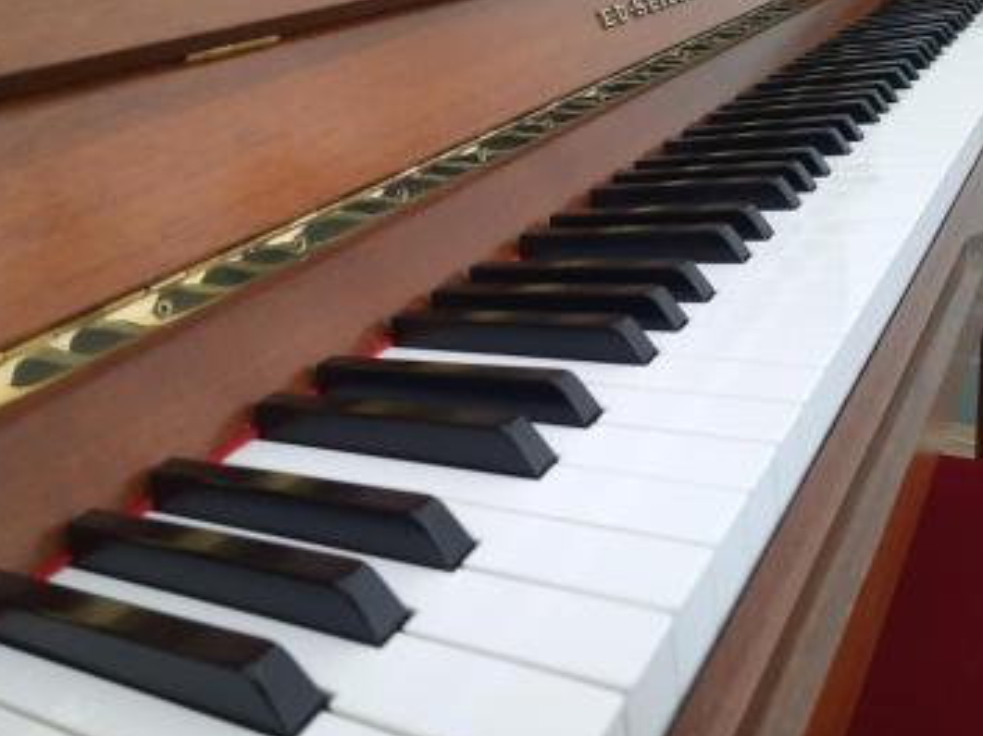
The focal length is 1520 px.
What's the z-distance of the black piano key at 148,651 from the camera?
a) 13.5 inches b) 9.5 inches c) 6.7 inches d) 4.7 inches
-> a
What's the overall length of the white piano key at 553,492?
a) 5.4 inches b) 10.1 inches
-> a
